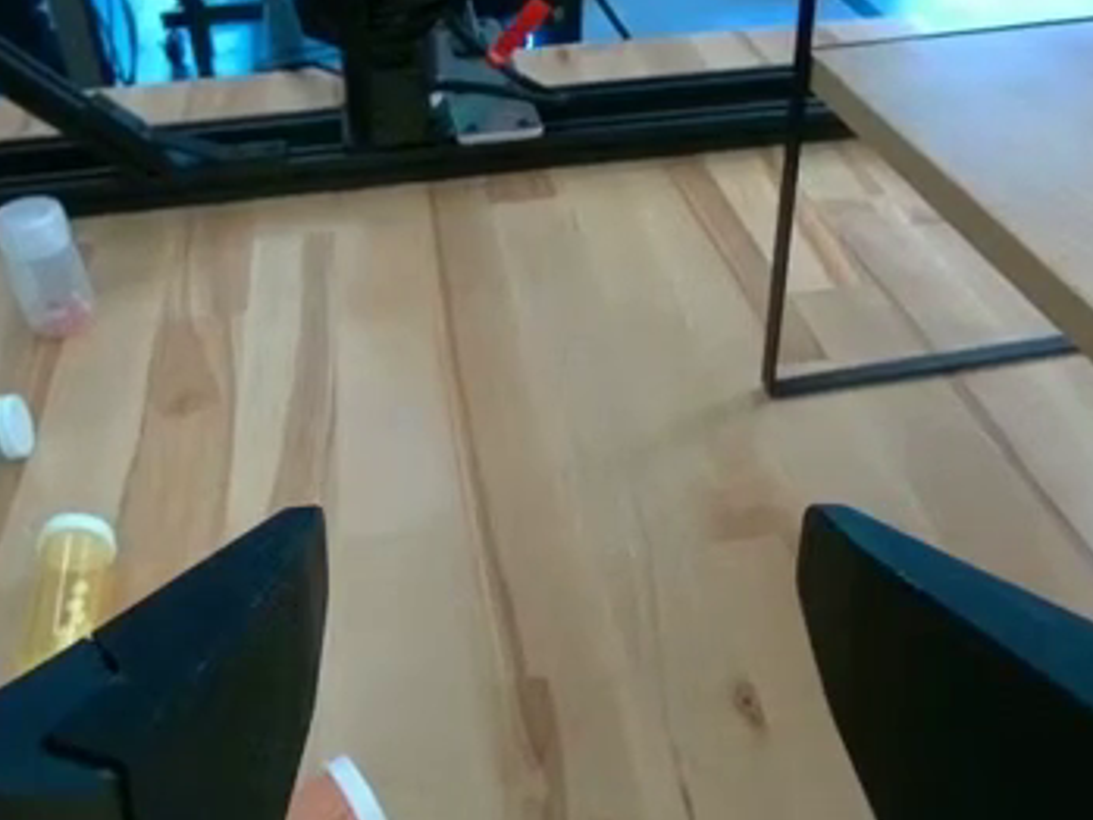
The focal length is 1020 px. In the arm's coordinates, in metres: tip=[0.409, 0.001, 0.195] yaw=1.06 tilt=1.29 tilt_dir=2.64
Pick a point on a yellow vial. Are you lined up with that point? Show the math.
Yellow vial: at (76, 536)
Spot straight below the gripper: below the image
Gap right in the image: about -0.165 m
Gap up in the image: about 0.176 m
Image right, in the arm's axes = (cos(yaw), sin(yaw)) = (cos(1.06), sin(1.06)) = (0.489, 0.872)
Image up, in the arm's axes = (-sin(yaw), cos(yaw)) = (-0.872, 0.489)
Move = gap right * image right + gap up * image up = -0.165 * (0.489, 0.872) + 0.176 * (-0.872, 0.489) = (-0.234, -0.058) m
Goal = tip + move = (0.409, 0.001) + (-0.234, -0.058) = (0.175, -0.057) m
Length of the move = sqrt((-0.234)^2 + (-0.058)^2) = 0.241 m
Lined up (within 0.02 m)? 0.241 >= 0.02, so no
